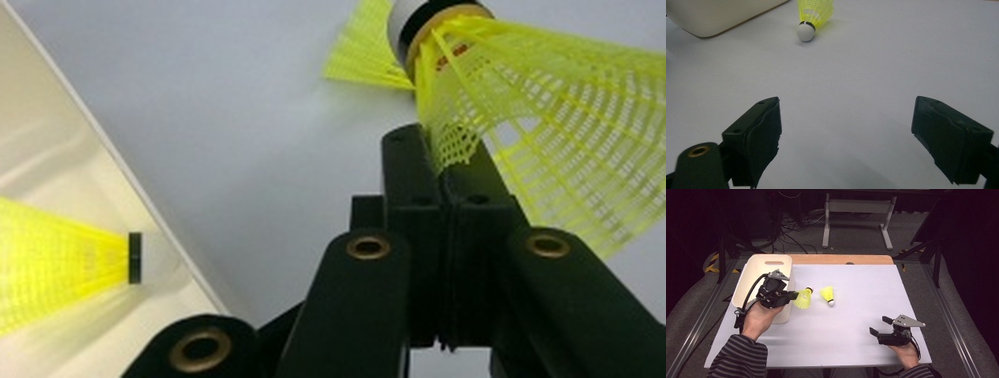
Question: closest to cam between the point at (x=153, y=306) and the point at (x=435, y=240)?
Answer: the point at (x=435, y=240)

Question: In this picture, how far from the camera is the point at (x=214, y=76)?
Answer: approx. 337 mm

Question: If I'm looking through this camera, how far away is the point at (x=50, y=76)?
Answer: approx. 291 mm

